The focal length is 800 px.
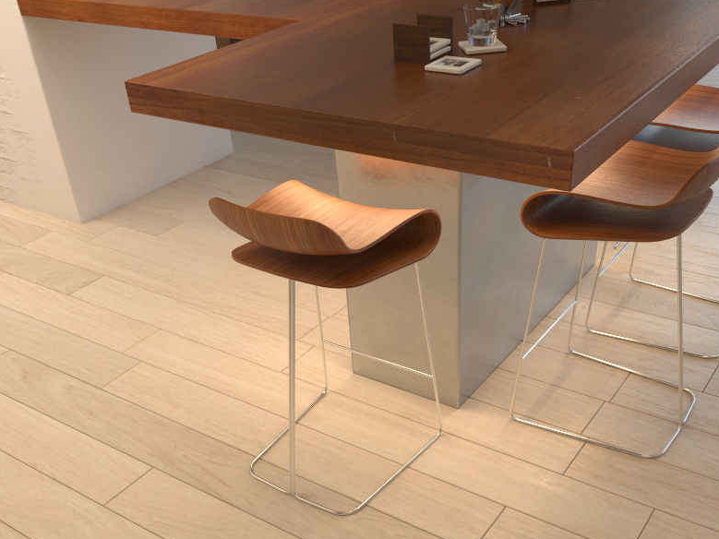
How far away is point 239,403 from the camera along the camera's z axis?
237 cm

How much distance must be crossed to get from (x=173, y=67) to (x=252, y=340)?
3.08ft

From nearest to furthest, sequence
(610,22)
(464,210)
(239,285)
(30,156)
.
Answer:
(464,210) < (610,22) < (239,285) < (30,156)

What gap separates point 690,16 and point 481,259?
0.83 m

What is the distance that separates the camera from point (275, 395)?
7.86 ft

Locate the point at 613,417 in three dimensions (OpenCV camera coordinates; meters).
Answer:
(0.71, 0.41, 2.20)

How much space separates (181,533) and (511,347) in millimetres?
1169

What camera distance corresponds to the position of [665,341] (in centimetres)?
252

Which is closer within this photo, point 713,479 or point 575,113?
point 575,113

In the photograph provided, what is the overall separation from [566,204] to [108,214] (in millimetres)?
2356

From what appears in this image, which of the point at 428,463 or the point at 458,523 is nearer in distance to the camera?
the point at 458,523

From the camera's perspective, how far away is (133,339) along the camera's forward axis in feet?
9.00

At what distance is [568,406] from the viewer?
2.26 m

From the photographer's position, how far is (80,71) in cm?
352

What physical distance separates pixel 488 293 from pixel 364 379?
1.55 feet

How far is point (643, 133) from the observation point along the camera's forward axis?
2.44m

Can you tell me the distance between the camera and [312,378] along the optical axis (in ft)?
8.08

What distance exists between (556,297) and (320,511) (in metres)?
1.21

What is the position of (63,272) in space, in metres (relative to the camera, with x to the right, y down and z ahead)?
(-1.17, 0.02, 3.23)

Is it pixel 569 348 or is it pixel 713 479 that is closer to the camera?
pixel 713 479

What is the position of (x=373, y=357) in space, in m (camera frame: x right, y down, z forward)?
(0.04, 0.24, 2.19)

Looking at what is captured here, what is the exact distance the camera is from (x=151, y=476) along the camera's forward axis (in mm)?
2101

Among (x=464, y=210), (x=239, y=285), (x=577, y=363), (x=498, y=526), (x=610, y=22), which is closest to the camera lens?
(x=498, y=526)
